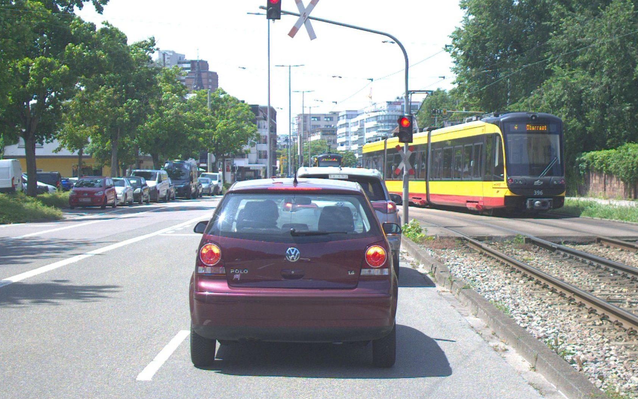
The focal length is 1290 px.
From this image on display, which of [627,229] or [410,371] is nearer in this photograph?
[410,371]

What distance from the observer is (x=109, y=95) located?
68653mm

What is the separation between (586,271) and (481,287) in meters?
4.69

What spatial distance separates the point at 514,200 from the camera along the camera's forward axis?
41.7 m

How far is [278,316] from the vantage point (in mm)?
9570

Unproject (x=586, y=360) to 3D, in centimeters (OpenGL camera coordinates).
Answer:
(222, -133, -1075)

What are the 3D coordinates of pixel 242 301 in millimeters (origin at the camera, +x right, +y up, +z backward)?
(-565, -743, -9533)

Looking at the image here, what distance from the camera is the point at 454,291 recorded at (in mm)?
17256

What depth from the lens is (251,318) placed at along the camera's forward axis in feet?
31.4

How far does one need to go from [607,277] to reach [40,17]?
33.0 metres

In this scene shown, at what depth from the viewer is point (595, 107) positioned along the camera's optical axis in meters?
73.1

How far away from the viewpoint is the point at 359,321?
955 centimetres

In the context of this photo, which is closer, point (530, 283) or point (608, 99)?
point (530, 283)

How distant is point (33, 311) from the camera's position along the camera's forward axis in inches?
552

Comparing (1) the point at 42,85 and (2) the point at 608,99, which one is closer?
(1) the point at 42,85

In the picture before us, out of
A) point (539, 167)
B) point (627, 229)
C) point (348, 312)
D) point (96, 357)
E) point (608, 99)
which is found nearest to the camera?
point (348, 312)

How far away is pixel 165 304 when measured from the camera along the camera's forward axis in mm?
14898

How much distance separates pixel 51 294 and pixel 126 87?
177ft

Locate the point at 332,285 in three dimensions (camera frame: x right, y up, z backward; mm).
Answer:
(102, -633, -9597)

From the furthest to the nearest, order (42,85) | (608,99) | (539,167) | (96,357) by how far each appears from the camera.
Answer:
(608,99) > (42,85) > (539,167) > (96,357)

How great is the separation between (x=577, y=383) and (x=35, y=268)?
12689mm

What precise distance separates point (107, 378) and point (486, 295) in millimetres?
6985

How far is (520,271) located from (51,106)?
38246 mm
